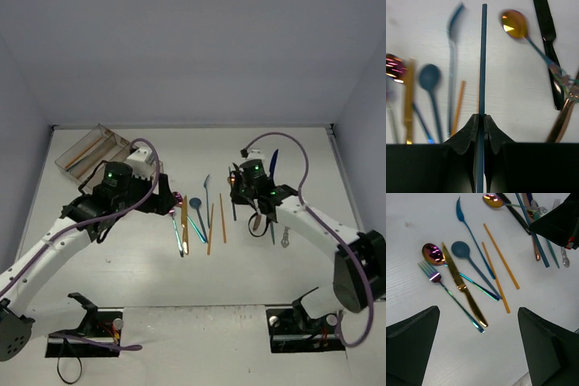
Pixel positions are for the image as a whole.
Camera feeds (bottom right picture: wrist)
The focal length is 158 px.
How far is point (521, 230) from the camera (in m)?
0.431
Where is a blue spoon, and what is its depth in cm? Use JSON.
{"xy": [462, 250], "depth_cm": 35.8}
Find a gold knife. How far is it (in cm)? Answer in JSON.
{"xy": [463, 289], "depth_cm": 35.5}
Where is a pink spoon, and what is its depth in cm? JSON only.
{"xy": [431, 253], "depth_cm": 32.1}
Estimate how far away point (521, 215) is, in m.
0.436
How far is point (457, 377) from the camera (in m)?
0.332
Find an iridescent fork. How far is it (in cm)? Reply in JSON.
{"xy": [437, 279], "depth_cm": 32.8}
